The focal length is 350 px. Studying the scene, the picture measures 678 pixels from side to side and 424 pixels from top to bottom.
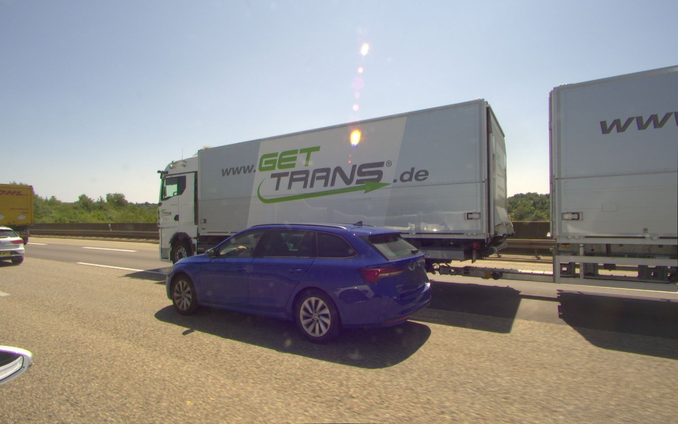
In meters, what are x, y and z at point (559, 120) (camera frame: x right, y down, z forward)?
(3.65, -1.57, 5.76)

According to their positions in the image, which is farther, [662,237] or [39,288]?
[39,288]

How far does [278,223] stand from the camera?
534 cm

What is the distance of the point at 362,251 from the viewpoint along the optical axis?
4.17 metres

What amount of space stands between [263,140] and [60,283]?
620 centimetres

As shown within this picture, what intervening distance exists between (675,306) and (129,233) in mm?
31884

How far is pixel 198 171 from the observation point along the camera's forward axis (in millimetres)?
10484

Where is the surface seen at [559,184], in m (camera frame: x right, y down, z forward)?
(3.67, -0.55, 5.79)

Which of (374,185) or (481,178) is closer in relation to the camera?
(481,178)

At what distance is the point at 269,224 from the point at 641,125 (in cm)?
573

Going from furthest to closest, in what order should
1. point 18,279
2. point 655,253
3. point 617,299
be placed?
point 18,279 > point 617,299 > point 655,253

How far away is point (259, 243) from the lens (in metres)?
5.92

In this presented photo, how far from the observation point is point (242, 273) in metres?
4.92

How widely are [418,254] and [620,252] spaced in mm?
3870

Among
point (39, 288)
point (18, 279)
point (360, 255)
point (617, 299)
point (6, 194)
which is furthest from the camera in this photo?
point (6, 194)

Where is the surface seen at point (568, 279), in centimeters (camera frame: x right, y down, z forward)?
(434, 111, 657)

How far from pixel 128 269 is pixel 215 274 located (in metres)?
8.08

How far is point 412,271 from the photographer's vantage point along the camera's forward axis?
14.0 ft

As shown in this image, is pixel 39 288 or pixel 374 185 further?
pixel 39 288

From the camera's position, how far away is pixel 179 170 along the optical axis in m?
11.2

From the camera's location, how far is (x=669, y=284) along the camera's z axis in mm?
5789

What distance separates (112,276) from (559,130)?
11.2 m

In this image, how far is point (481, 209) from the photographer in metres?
6.33
